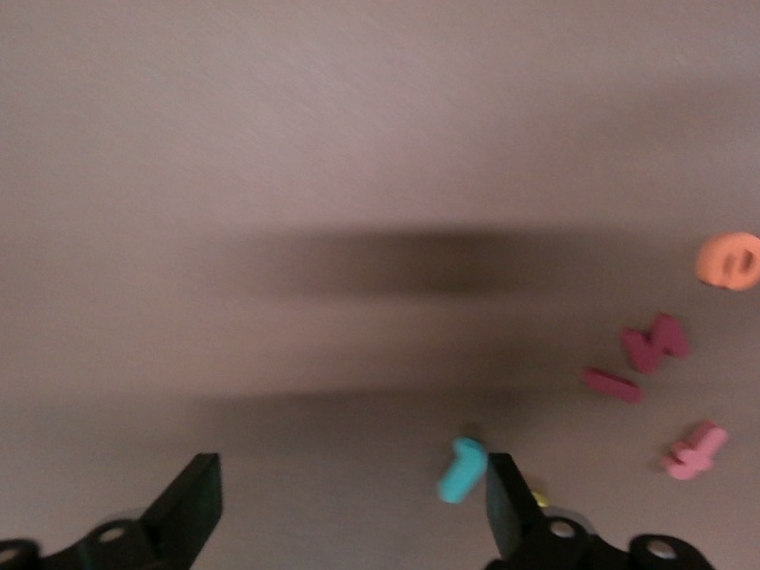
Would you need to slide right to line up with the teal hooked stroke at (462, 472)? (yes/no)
Yes.
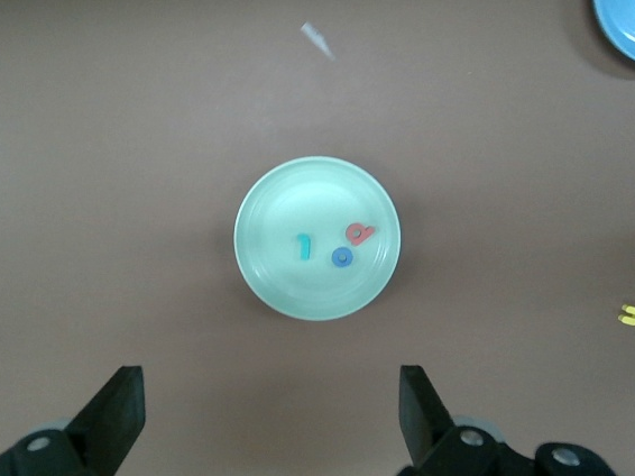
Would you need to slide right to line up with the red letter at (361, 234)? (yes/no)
Yes.
